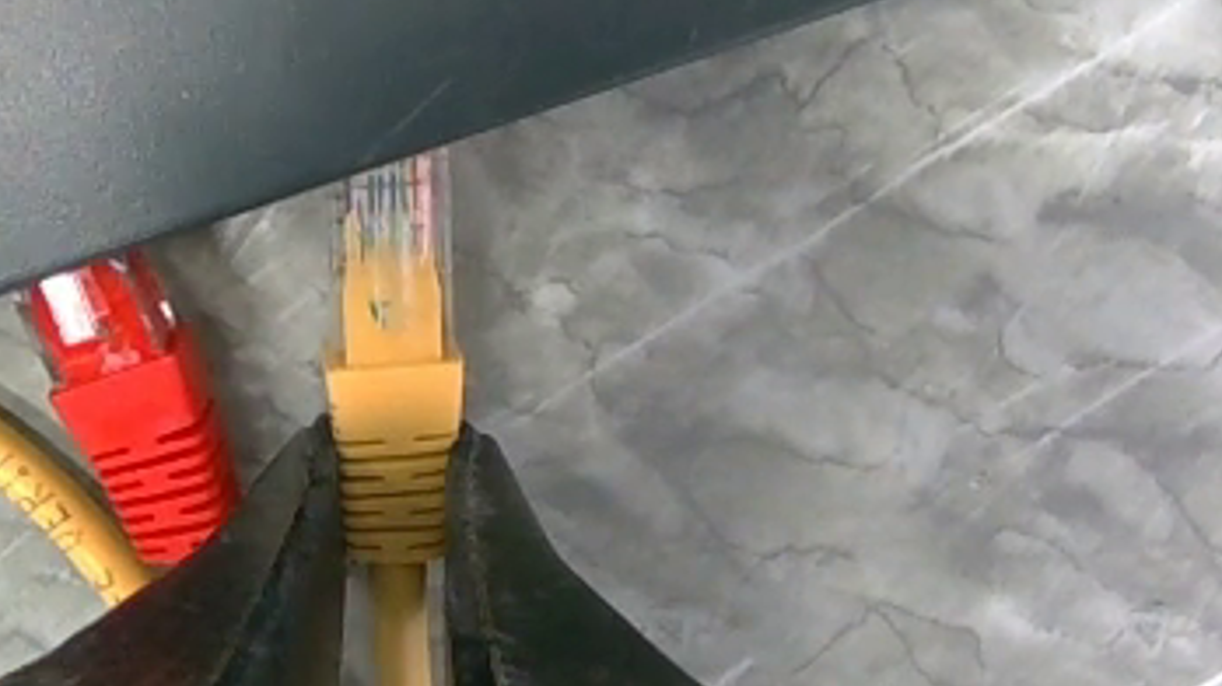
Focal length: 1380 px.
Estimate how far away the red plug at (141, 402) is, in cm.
13.5
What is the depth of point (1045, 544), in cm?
15.7
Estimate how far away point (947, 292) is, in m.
0.147
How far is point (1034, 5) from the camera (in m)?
0.137
